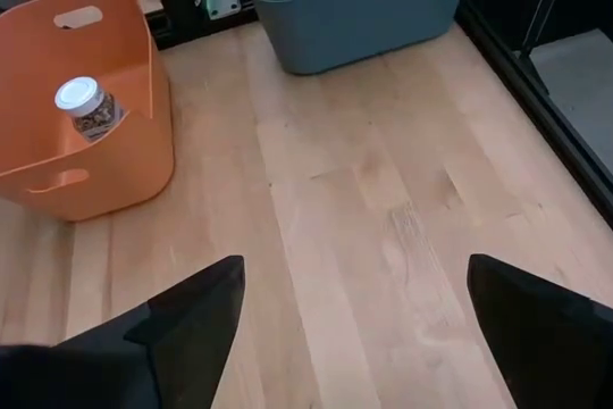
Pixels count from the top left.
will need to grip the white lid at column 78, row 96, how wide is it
~1.7 in.

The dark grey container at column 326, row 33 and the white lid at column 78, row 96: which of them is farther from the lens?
The dark grey container.

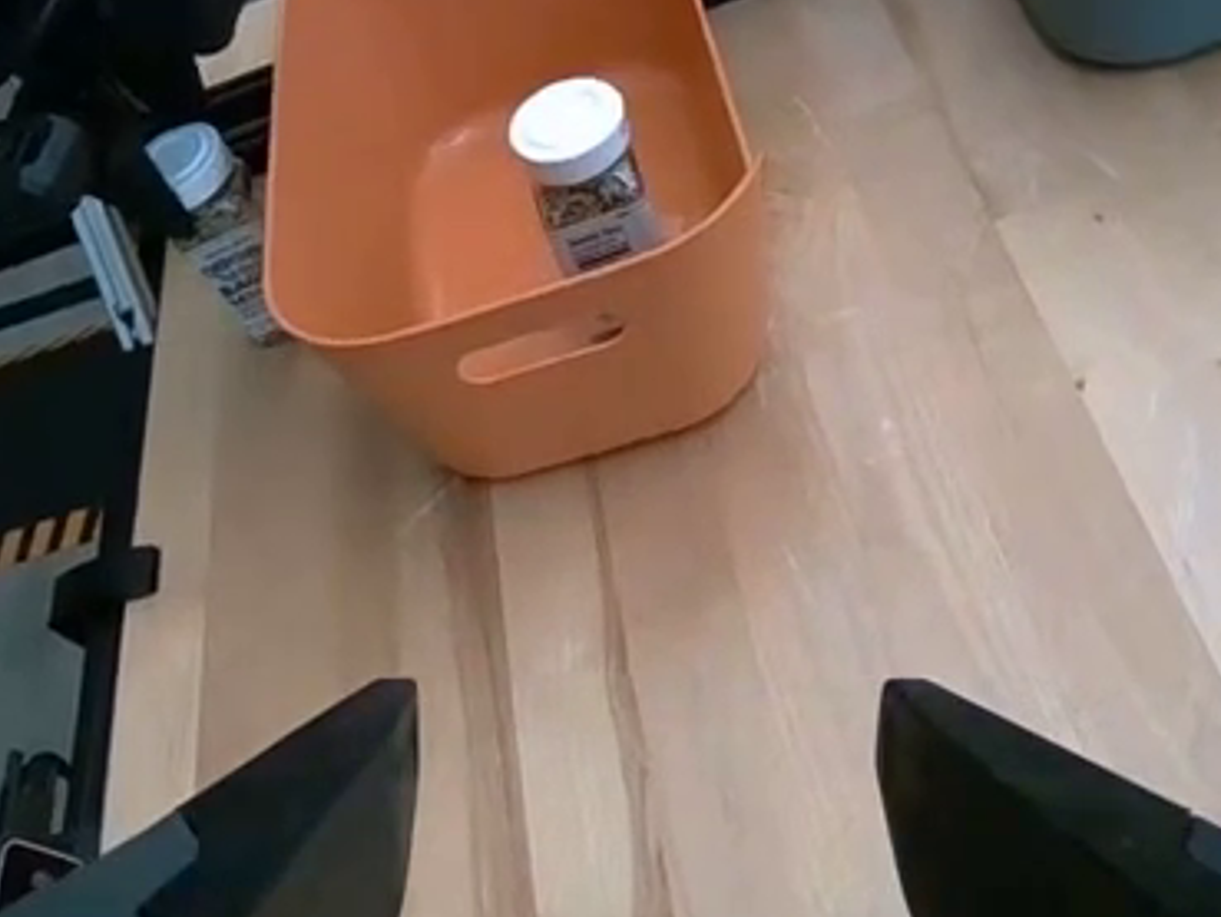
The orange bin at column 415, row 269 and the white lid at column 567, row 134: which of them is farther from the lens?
The orange bin.

